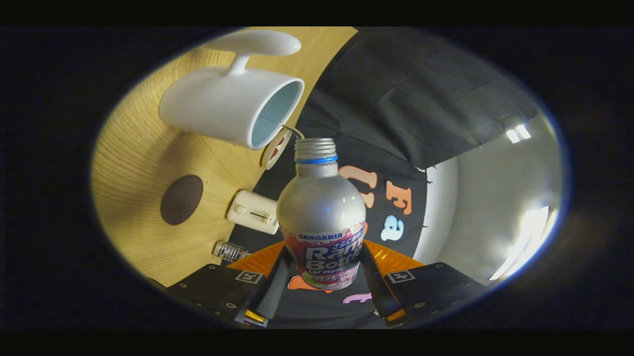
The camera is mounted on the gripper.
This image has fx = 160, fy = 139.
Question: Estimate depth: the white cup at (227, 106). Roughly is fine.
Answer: Maybe 7 cm.

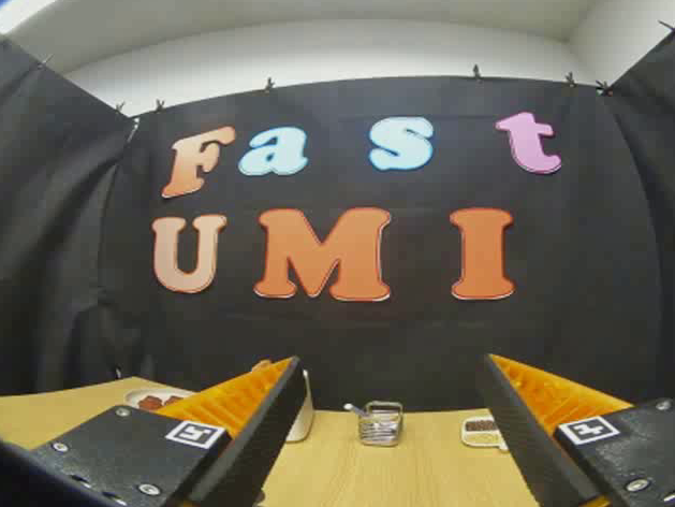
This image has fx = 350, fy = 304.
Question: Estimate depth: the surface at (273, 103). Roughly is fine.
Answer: Maybe 103 cm.

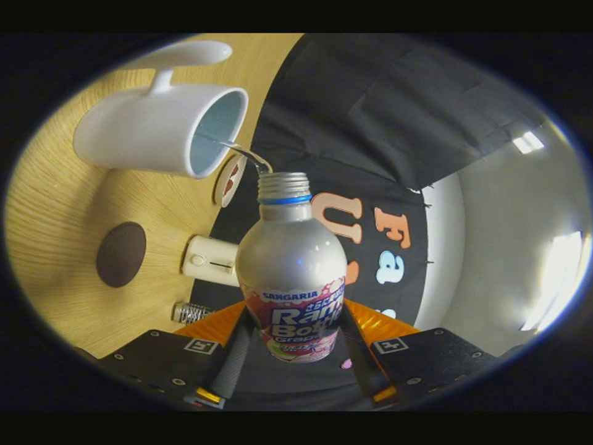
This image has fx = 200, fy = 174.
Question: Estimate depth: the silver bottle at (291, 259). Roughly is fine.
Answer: Maybe 9 cm.

